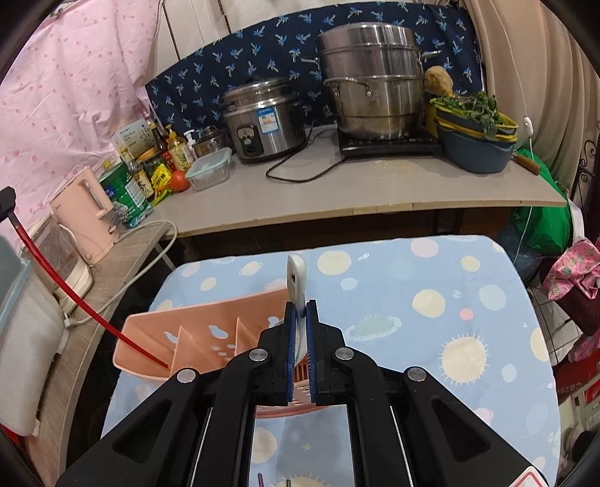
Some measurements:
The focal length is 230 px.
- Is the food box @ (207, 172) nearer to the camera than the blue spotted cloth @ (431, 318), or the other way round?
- The blue spotted cloth is closer to the camera.
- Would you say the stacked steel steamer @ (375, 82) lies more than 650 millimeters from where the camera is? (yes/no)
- no
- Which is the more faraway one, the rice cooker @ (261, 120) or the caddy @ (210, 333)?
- Probably the rice cooker.
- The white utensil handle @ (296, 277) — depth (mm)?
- Close to 109 millimeters.
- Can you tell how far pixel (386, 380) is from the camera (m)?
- That's 0.067 meters.
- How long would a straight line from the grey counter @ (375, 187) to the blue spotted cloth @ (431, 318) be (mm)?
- I'd say 298 millimeters.
